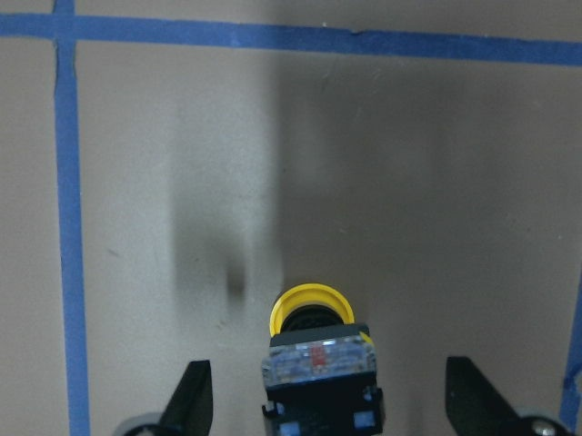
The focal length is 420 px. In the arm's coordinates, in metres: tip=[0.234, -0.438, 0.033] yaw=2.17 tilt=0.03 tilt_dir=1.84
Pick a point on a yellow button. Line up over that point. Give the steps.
Yellow button: pixel (313, 362)
Going straight down, the gripper lands at: (326, 370)
Error right in the image ≈ -0.006 m
Error up in the image ≈ 0.016 m
Image right, in the arm's axes = (cos(yaw), sin(yaw)) = (cos(2.17), sin(2.17)) = (-0.564, 0.826)
Image up, in the arm's axes = (-sin(yaw), cos(yaw)) = (-0.826, -0.564)
Move = error right * image right + error up * image up = -0.006 * (-0.564, 0.826) + 0.016 * (-0.826, -0.564) = (-0.010, -0.014) m
Target = tip + move = (0.234, -0.438) + (-0.010, -0.014) = (0.224, -0.452) m
Length of the move = sqrt((-0.010)^2 + (-0.014)^2) = 0.017 m
Already lined up (within 0.02 m)? 0.017 < 0.02, so yes
